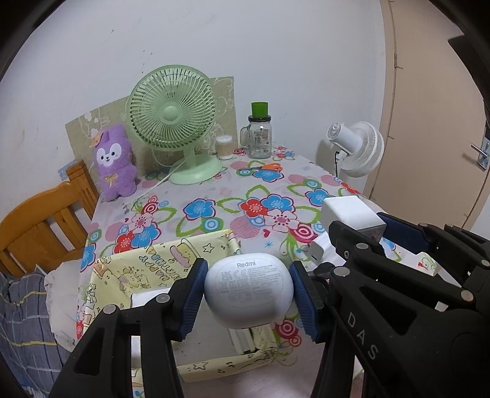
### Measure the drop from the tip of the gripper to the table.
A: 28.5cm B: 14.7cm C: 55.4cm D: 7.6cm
B

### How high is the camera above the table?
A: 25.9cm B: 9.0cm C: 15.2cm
A

